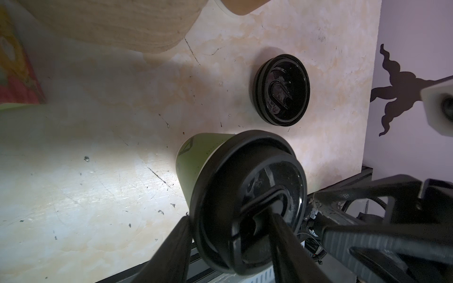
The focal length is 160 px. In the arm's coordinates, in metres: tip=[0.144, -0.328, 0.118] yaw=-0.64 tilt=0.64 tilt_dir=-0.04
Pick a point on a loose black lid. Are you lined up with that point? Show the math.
Loose black lid: pixel (282, 89)
Where the gripper would land, going straight down: (228, 225)
Error right in the image: about 0.151 m
Error up in the image: about 0.097 m
Image right, in the arm's axes = (cos(yaw), sin(yaw)) = (cos(-0.64), sin(-0.64)) = (0.802, -0.597)
Image up, in the arm's axes = (-sin(yaw), cos(yaw)) = (0.597, 0.802)
Move = error right * image right + error up * image up = 0.151 * (0.802, -0.597) + 0.097 * (0.597, 0.802) = (0.179, -0.012) m
Goal = tip + move = (0.144, -0.328) + (0.179, -0.012) = (0.323, -0.340) m
Distance to move = sqrt(0.179^2 + (-0.012)^2) = 0.179 m
Lined up (within 0.02 m)? 0.179 >= 0.02, so no
